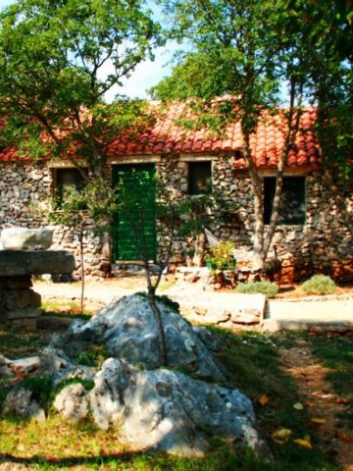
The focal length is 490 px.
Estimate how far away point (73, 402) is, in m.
2.94
